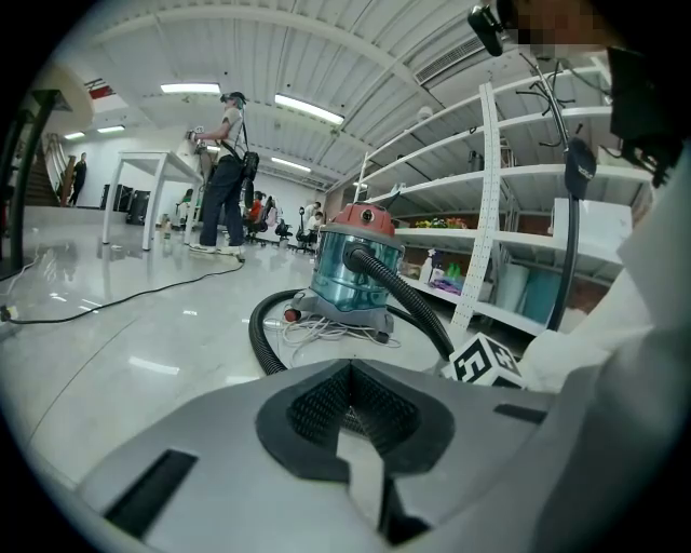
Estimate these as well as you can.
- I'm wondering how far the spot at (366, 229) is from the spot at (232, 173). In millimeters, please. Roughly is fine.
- About 1498 millimetres apart.
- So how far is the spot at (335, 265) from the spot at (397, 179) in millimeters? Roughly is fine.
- Roughly 2156 millimetres in a straight line.
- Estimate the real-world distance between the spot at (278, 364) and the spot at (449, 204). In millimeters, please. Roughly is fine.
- Best guess: 1909 millimetres.
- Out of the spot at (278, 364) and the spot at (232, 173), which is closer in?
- I'd say the spot at (278, 364).
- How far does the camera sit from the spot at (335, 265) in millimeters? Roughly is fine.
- Around 496 millimetres.
